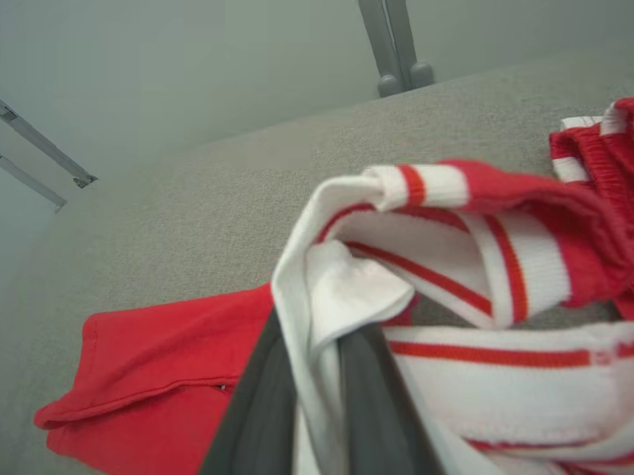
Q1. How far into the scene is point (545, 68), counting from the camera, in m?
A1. It's 0.273 metres away.

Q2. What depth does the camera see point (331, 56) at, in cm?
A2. Around 55.7 centimetres.

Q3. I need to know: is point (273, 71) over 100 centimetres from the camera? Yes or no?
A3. No.

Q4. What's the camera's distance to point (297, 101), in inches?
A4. 25.1 inches from the camera.

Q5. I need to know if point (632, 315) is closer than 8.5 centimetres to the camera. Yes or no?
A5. No.

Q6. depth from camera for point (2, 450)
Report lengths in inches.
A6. Close to 10.2 inches.

